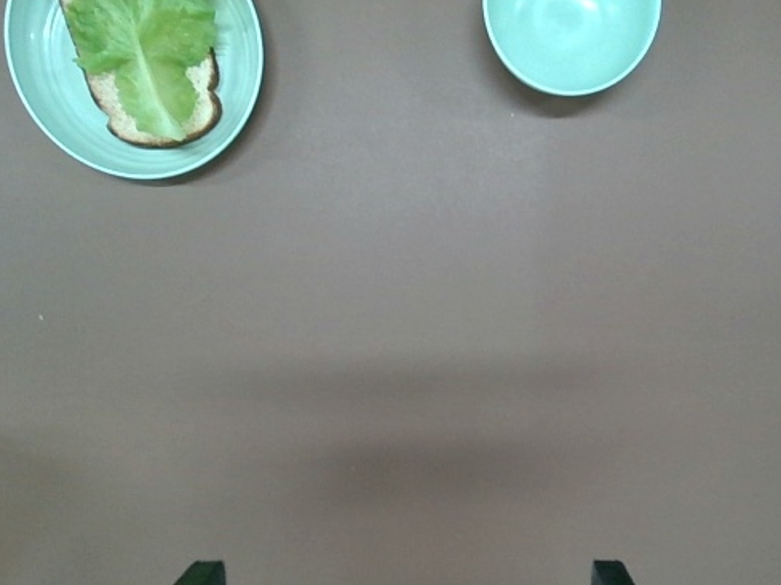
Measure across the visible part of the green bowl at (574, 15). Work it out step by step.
Real size ≈ 13.1 cm
Edge pixels: (486, 23), (657, 23)
Size in pixels = 657 - 486 = 171 px
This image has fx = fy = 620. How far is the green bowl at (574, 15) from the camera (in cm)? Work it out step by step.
Distance from the camera = focal length × real size / size in pixels = 620 × 13.1 / 171 = 47.5 cm
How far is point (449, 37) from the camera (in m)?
0.512
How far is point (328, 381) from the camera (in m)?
0.552
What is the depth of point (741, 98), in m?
0.525
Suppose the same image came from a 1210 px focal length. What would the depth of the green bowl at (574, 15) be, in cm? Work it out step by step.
Distance from the camera = focal length × real size / size in pixels = 1210 × 13.1 / 171 = 92.7 cm
